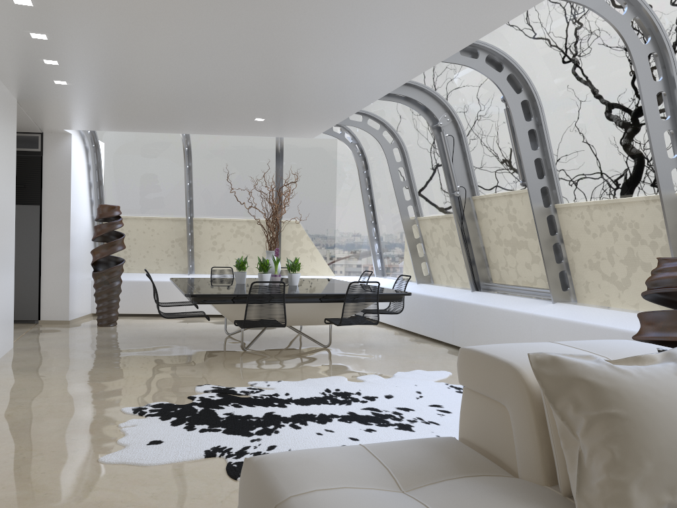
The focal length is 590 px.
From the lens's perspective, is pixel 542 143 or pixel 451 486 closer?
pixel 451 486

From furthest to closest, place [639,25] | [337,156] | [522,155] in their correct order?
[337,156] > [522,155] > [639,25]

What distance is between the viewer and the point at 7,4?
4.11 meters

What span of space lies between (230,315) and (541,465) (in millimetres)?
4861

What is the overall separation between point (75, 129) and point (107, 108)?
1.77 meters

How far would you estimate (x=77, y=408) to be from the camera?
441 cm

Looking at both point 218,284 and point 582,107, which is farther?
point 218,284

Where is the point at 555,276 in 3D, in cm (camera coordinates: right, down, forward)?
(223, 23, 601)

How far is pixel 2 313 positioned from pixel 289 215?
16.9 feet

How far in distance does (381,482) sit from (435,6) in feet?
10.6

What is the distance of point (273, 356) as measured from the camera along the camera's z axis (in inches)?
261

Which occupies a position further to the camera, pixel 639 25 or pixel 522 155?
pixel 522 155

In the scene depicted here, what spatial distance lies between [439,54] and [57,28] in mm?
3059

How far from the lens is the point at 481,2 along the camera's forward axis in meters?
3.91

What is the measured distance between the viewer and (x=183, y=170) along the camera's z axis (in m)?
10.1

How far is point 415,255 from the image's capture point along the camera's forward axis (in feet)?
29.2

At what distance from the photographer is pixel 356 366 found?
6.18 meters

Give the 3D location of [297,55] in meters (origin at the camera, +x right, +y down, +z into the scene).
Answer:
(-0.36, -1.71, 5.07)

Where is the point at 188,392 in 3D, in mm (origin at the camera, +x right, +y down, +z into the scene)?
(-1265, 1170, 4955)

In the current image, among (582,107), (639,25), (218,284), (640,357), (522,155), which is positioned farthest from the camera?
(218,284)

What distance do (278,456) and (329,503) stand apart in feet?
1.39

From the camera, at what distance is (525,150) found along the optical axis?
587cm

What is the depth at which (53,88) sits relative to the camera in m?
6.30
